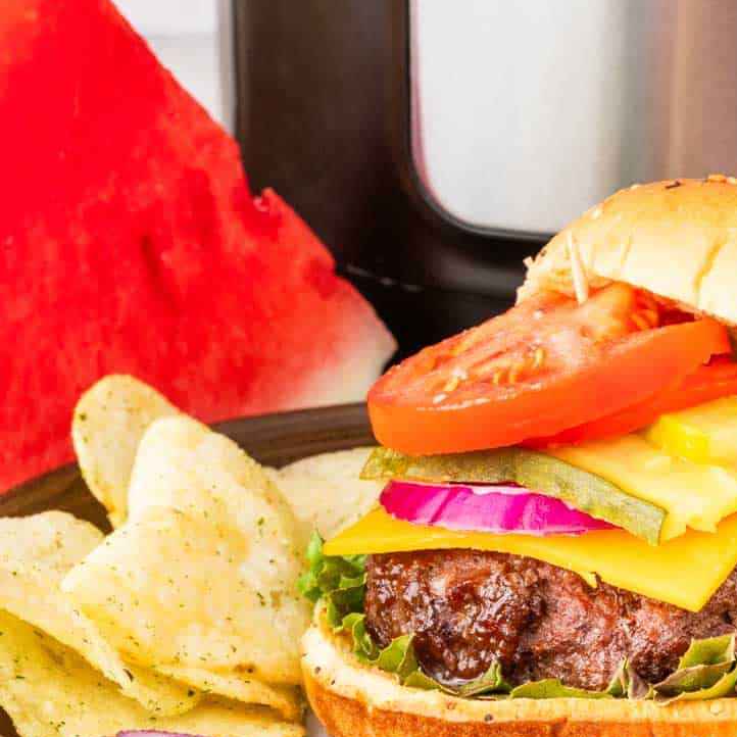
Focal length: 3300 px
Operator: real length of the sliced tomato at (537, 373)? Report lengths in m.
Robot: I'd say 0.067 m.
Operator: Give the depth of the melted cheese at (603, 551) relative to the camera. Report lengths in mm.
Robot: Maybe 609 mm.
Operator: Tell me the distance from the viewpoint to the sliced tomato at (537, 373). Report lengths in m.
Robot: Approximately 0.611 m.
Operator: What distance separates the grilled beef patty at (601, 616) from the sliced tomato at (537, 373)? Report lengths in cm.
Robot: I get 4.6 cm.
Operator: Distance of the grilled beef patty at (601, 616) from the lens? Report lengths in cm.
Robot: Its depth is about 60.8 cm.
